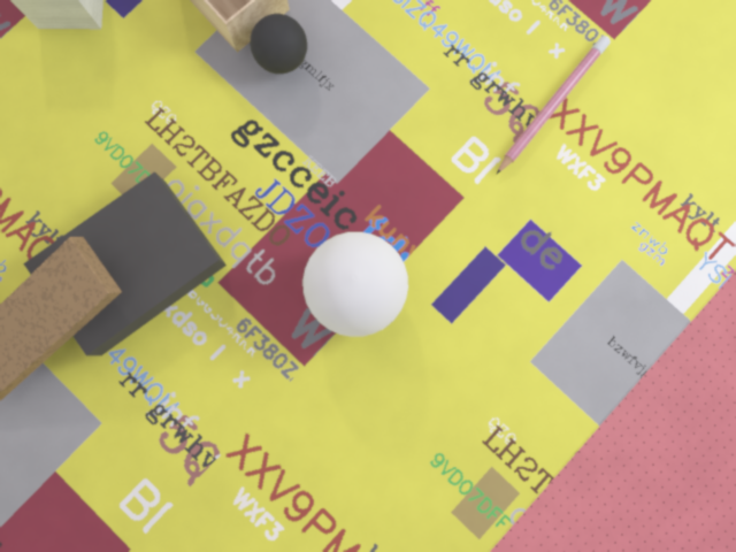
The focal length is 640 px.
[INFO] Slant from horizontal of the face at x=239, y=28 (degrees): 90 degrees
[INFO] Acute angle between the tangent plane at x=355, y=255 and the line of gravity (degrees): 66 degrees
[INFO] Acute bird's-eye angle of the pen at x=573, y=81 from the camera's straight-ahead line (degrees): 37 degrees
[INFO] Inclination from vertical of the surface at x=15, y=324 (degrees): 71 degrees
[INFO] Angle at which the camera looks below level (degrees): 82 degrees
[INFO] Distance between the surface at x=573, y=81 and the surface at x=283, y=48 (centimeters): 20.5 cm
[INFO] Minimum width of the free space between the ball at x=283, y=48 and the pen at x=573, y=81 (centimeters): 15.6 cm
